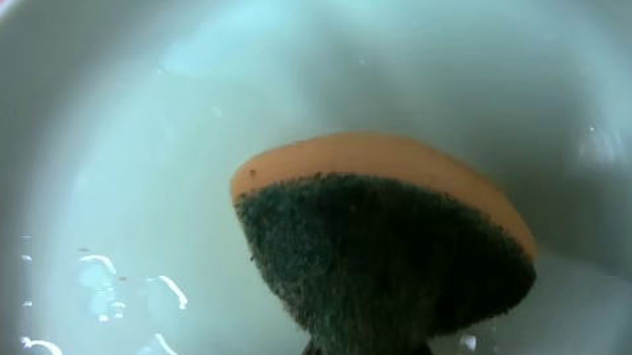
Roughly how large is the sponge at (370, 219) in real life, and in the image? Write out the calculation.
Physical span: about 4.8 cm
Edges: (312, 140), (453, 332)
Span in the image = sqrt((453 - 312)^2 + (332 - 140)^2) = 238 px
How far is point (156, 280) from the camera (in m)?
0.094
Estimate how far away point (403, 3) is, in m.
0.096
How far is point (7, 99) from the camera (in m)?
0.078
